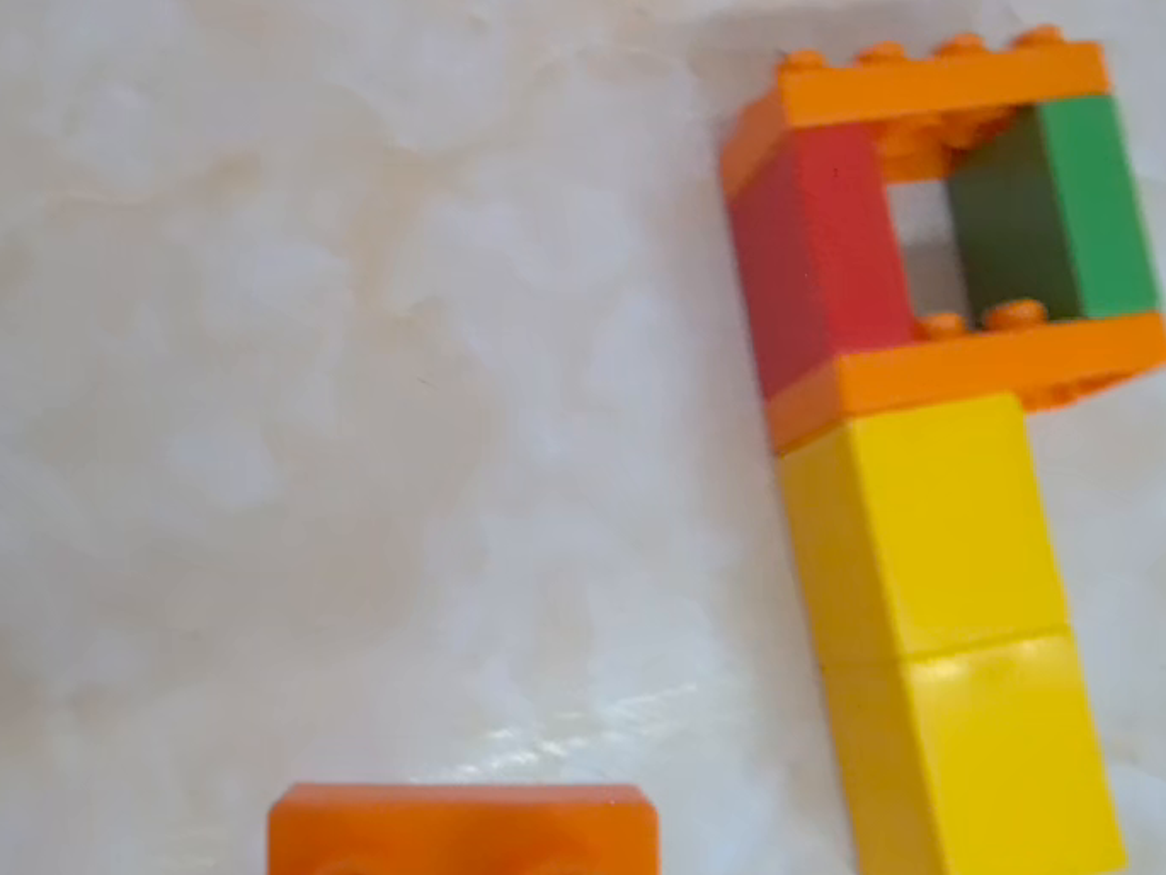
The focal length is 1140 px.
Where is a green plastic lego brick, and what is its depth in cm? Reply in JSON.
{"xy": [1051, 235], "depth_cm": 21.0}
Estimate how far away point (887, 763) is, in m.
0.199
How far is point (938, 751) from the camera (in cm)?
18.8
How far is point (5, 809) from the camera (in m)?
0.196
